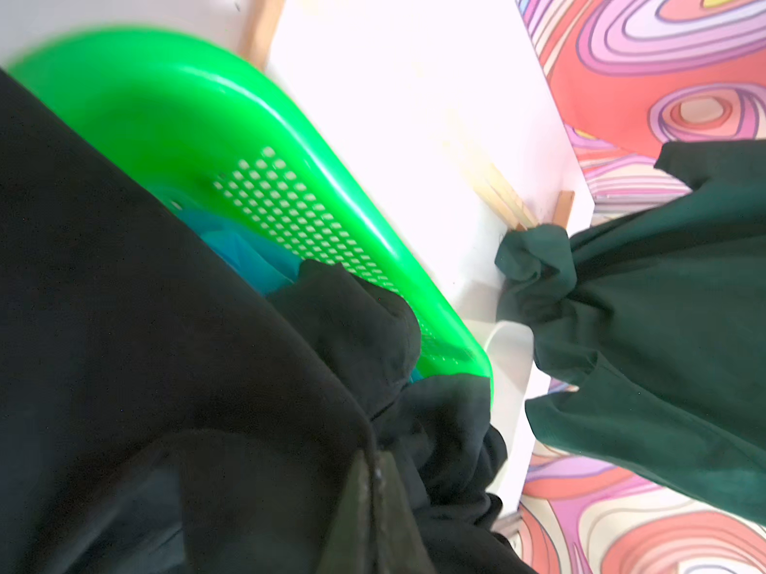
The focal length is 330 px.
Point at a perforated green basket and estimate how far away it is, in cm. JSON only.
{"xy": [169, 103], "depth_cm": 12.0}
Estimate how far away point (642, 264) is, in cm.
46.2
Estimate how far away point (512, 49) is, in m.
0.442
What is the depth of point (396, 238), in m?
0.195
